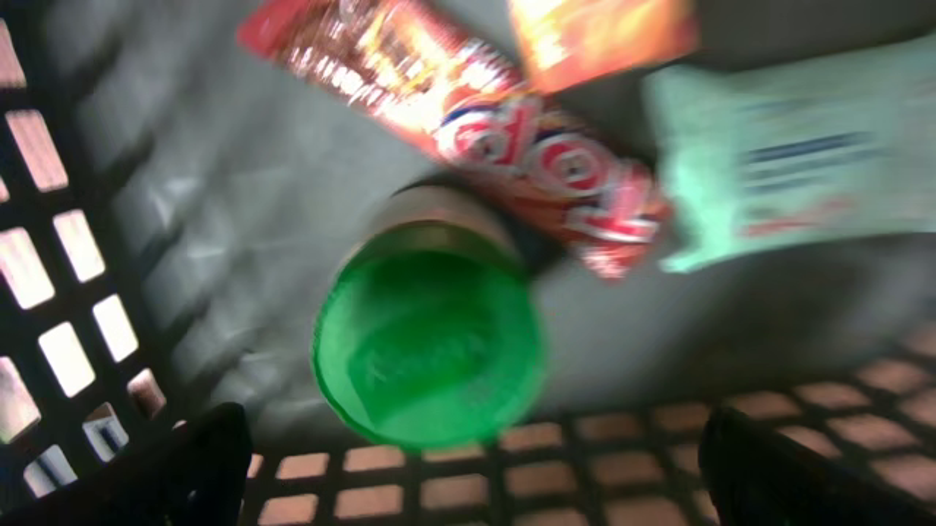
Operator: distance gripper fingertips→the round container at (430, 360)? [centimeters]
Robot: approximately 3.2 centimeters
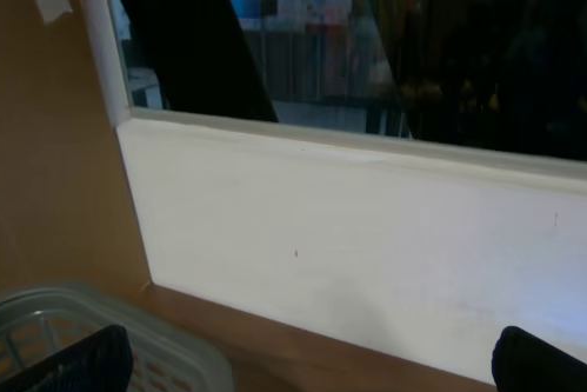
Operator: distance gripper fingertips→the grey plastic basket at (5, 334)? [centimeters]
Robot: approximately 44.9 centimeters
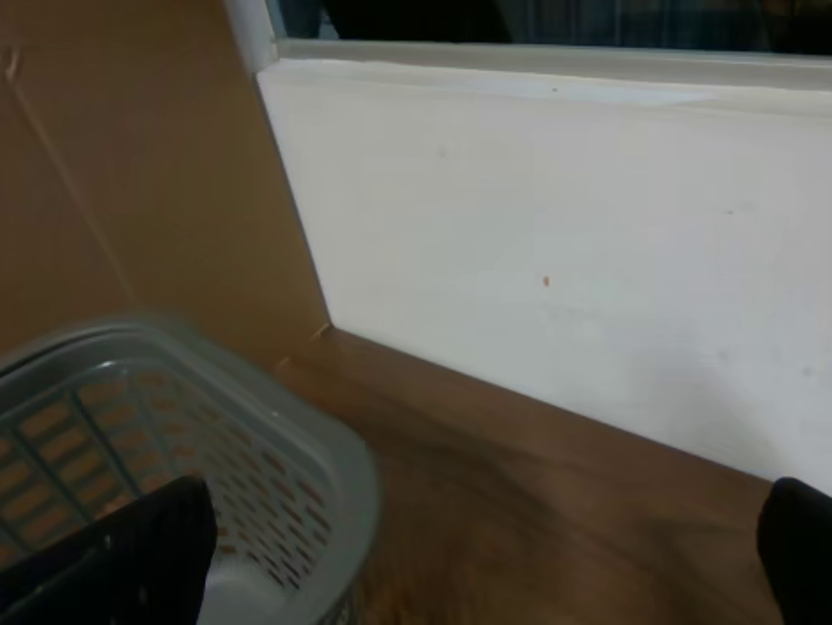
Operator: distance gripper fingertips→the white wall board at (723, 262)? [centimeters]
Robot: approximately 42.7 centimeters
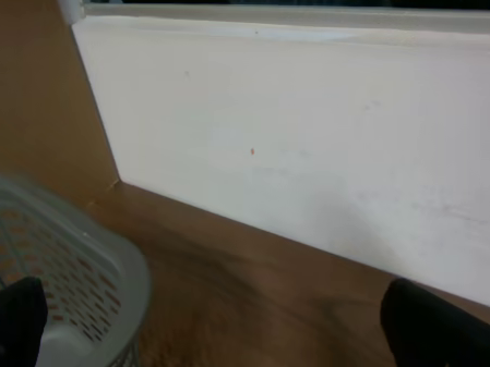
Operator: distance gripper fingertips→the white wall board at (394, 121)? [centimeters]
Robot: approximately 41.4 centimeters
